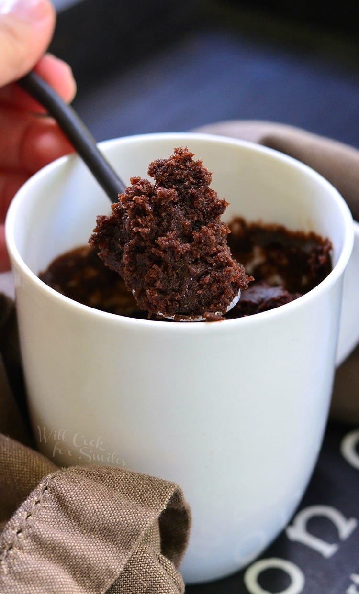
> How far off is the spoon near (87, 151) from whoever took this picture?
27.0 centimeters.
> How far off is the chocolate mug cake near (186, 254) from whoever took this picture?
23.0 centimeters.
